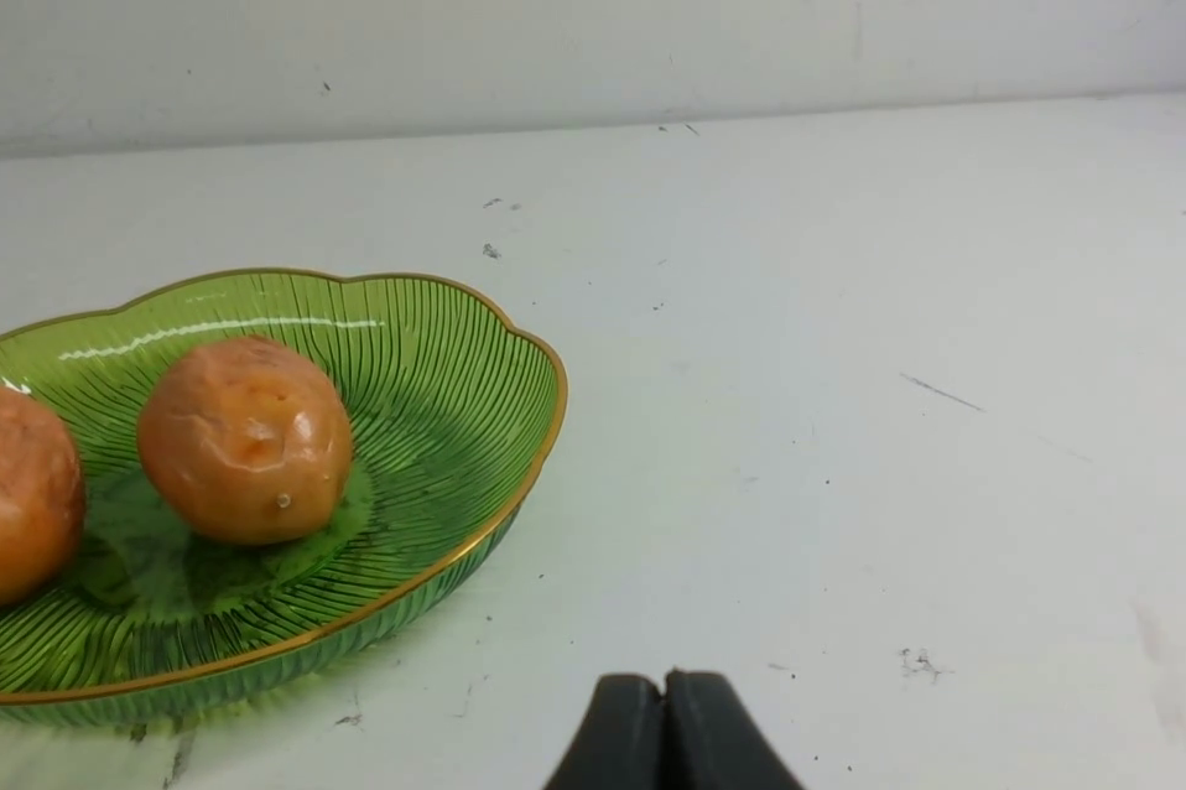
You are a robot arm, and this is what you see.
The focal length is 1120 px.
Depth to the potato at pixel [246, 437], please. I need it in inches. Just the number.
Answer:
14
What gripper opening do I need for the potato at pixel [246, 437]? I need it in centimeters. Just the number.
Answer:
7
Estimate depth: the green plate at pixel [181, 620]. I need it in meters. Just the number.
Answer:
0.36
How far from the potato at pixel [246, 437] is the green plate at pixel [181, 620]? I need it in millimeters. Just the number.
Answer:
62
